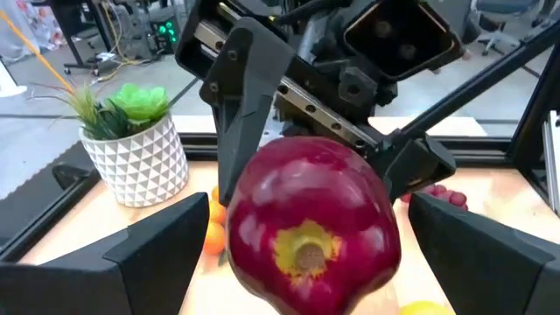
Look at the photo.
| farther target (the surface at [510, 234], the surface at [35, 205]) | the surface at [35, 205] |
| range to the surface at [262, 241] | 7.9 cm |
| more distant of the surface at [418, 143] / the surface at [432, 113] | the surface at [432, 113] |
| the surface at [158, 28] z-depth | 418.1 cm |
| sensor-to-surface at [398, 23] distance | 13.9 cm |
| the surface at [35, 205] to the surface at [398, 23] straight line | 61.0 cm |
